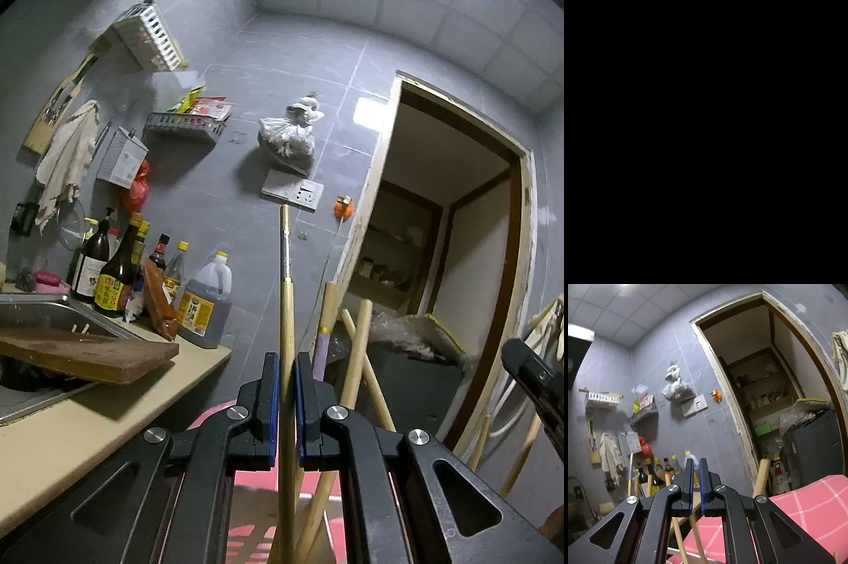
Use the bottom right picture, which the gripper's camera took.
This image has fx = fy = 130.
Please report the distance between the lens and the doorway at pixel (771, 402).
A) 579.0 cm
B) 178.6 cm
C) 321.5 cm
D) 1042.6 cm
B) 178.6 cm
Please determine whether the spot at (628, 442) is closer to the camera than the spot at (761, 336).
A) Yes
B) No
A) Yes
is the spot at (636, 335) nearer to camera compared to the spot at (713, 505)
A) No
B) Yes
A) No
Which one is closer up, the spot at (720, 420) or the spot at (631, 377)?
A) the spot at (720, 420)
B) the spot at (631, 377)
A) the spot at (720, 420)
the depth at the spot at (632, 338)?
A) 165.3 cm
B) 107.2 cm
B) 107.2 cm
Find the real distance, not the image one, between the spot at (632, 338) and the doorway at pixel (771, 402).
A) 121.4 cm
B) 200.0 cm
B) 200.0 cm
How far are the spot at (761, 336) and the spot at (720, 420) from each other?
A) 64.8 cm
B) 164.6 cm
C) 103.3 cm
B) 164.6 cm
